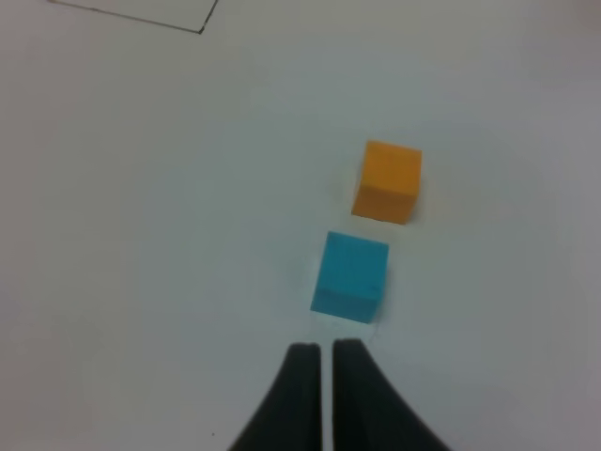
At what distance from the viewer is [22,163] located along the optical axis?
16.24 inches

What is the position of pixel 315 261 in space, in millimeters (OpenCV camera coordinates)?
(12, 22, 390)

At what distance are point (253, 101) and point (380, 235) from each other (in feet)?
0.521

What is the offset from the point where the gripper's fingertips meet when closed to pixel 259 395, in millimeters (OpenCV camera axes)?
(-27, 67, 215)

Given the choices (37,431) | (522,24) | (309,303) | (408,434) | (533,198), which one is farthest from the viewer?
(522,24)

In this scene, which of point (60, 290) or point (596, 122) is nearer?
point (60, 290)

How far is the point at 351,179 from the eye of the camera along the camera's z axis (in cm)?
43.4

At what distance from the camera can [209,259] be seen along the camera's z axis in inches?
15.05

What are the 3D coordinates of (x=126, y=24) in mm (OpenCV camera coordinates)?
(-153, -182, 508)

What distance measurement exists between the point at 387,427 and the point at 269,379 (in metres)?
0.267

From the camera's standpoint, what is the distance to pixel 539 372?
359mm

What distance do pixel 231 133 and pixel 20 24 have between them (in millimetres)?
223

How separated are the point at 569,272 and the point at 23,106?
1.398 feet

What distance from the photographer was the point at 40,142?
425 millimetres

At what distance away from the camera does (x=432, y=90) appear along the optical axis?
499 mm

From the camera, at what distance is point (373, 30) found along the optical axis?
21.12 inches

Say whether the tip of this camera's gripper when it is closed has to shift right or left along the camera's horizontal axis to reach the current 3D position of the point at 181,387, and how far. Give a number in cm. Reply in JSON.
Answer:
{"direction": "left", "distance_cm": 7.3}

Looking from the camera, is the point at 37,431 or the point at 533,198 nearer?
the point at 37,431

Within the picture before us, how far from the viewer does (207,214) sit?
1.320 ft

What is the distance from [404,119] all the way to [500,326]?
7.51 inches

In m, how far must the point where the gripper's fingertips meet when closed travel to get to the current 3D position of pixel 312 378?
0.022

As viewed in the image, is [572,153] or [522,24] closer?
[572,153]

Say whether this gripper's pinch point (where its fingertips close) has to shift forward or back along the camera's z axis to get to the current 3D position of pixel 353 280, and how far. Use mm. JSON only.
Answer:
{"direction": "forward", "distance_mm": 226}

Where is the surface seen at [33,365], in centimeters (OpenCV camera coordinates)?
(-15.4, 7.9, 33.3)

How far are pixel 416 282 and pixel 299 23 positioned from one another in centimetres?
28.3

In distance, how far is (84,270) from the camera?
1.213 ft

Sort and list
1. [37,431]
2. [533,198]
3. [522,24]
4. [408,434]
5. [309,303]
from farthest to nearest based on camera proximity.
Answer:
[522,24], [533,198], [309,303], [37,431], [408,434]
